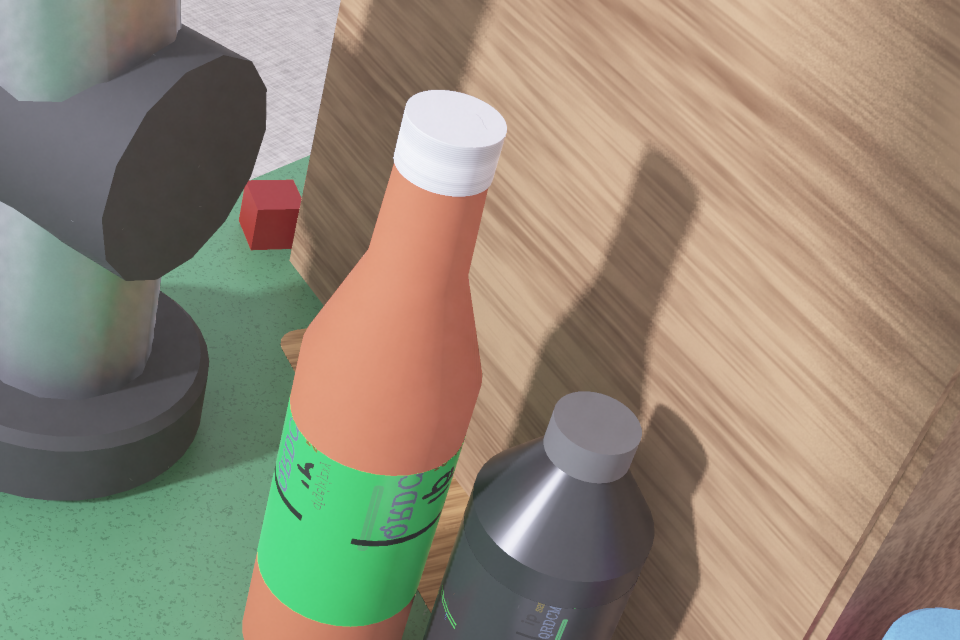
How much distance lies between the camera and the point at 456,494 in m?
0.644

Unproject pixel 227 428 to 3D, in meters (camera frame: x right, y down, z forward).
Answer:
(-0.108, 0.047, 0.643)

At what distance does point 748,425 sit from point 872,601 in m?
0.069

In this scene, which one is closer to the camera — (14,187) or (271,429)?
(14,187)

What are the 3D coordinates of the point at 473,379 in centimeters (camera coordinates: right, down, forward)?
(-0.2, 1.9, 47.9)

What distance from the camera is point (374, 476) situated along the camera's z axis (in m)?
0.478

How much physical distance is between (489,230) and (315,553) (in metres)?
0.158

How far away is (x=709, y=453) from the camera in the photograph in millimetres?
511

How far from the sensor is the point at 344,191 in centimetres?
68.6

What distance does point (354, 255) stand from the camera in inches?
27.14

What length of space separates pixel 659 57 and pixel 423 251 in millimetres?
114

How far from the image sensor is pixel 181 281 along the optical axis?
71.3 cm

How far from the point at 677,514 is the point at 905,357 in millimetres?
126

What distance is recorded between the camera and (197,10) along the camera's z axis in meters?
2.344

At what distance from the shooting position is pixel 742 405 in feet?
1.617

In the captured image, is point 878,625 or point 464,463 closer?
point 878,625

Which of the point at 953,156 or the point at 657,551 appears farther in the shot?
the point at 657,551

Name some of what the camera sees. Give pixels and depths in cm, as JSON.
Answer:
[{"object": "cube", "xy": [270, 213], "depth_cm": 73.3}]
